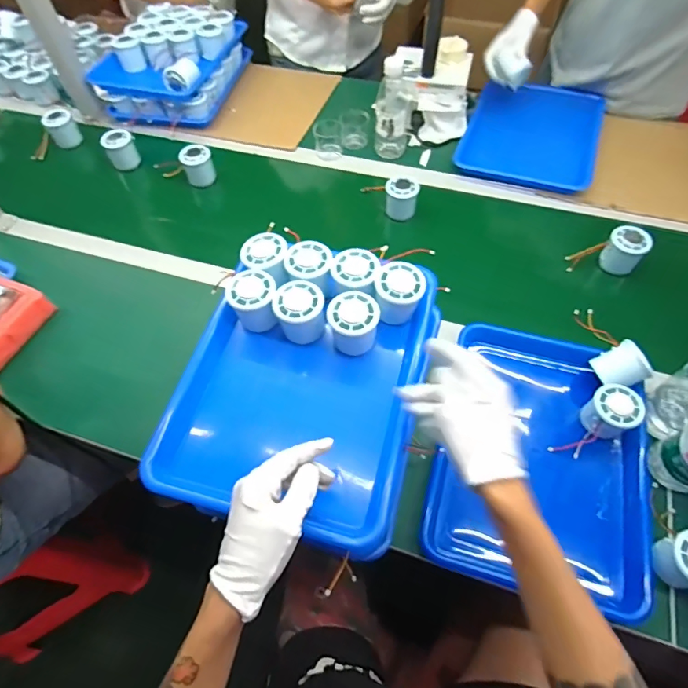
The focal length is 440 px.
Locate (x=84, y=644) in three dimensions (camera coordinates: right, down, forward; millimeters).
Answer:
(-693, 802, 1187)

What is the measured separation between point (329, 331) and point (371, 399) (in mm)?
97

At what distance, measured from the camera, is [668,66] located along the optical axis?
33.81 inches

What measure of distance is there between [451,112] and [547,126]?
20.0cm

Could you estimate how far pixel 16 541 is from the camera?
754mm

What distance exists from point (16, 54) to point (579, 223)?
1.474 metres

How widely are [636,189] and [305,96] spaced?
860 millimetres

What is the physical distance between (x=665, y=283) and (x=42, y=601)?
158.5 centimetres

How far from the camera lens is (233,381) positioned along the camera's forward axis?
53.4cm

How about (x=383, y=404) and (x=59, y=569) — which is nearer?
(x=383, y=404)

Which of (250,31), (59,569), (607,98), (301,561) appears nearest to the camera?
(301,561)

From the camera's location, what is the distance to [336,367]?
0.544 m

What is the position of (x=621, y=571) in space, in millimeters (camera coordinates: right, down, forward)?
(313, 257, 502)

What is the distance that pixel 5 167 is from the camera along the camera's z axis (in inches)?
44.31

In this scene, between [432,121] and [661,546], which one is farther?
[432,121]

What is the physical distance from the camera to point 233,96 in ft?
3.866

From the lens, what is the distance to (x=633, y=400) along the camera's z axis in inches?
21.71

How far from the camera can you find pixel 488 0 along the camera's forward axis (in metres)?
1.821

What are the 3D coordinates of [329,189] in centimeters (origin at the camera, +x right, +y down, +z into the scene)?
(-5.1, -53.7, 154.5)

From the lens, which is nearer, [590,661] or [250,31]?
[590,661]

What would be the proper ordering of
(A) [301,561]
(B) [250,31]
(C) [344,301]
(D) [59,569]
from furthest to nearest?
(B) [250,31] → (D) [59,569] → (A) [301,561] → (C) [344,301]

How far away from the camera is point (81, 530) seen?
109.2 cm

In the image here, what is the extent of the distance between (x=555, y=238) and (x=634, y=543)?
889 millimetres
